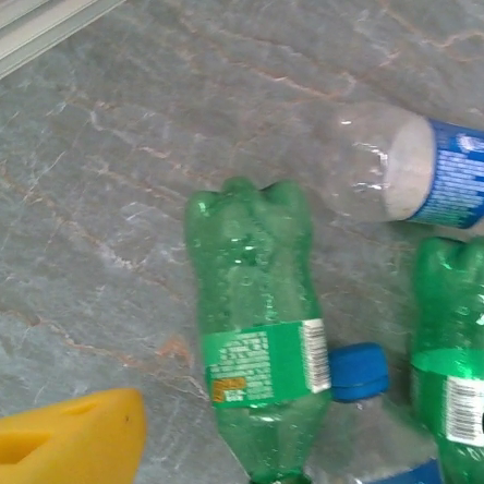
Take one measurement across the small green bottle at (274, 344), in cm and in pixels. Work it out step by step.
Physical span: about 5.4 cm
Endpoints: (202, 353), (324, 338)
Span in pixels = sqrt((324 - 202)^2 + (353 - 338)^2) = 123 px
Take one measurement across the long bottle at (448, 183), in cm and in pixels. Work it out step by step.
Physical span: about 5.3 cm
Endpoints: (444, 225), (455, 125)
Span in pixels = sqrt((455 - 444)^2 + (225 - 125)^2) = 101 px
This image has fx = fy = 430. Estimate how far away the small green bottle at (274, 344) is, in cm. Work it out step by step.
Depth = focal length * physical span / span in pixels = 430 * 5.4 / 123 = 18.9 cm
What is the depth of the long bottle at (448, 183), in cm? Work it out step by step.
Depth = focal length * physical span / span in pixels = 430 * 5.3 / 101 = 22.6 cm
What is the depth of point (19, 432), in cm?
7.3
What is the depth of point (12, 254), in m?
0.217
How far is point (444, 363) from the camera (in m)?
0.207
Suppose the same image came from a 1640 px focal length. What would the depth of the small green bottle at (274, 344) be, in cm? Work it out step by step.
Depth = focal length * physical span / span in pixels = 1640 * 5.4 / 123 = 72.0 cm
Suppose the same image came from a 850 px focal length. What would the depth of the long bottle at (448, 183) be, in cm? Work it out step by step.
Depth = focal length * physical span / span in pixels = 850 * 5.3 / 101 = 44.6 cm
